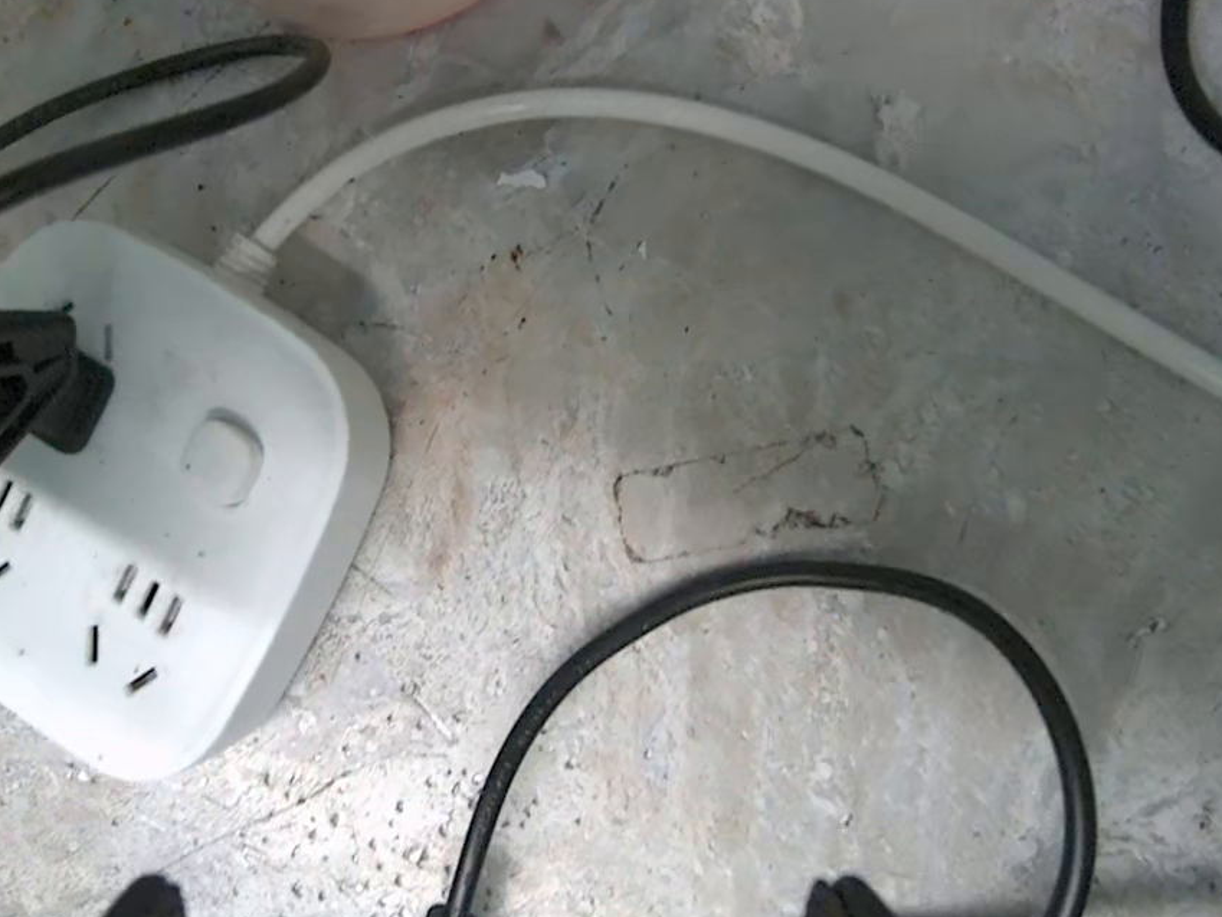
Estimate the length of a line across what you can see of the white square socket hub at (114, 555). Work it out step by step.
True size ≈ 9.9 cm
Opposite edges: (41, 733), (229, 279)
Apparent size = √((229 - 41)² + (733 - 279)²) = 491 px
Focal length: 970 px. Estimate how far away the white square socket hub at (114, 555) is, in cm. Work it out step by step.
Depth = focal length × true size / apparent size = 970 × 9.9 / 491 = 19.6 cm
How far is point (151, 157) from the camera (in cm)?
24.9
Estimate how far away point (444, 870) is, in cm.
21.8
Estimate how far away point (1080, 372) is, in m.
0.199
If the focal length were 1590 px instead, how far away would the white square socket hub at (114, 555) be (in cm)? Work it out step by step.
Depth = focal length × true size / apparent size = 1590 × 9.9 / 491 = 32.1 cm
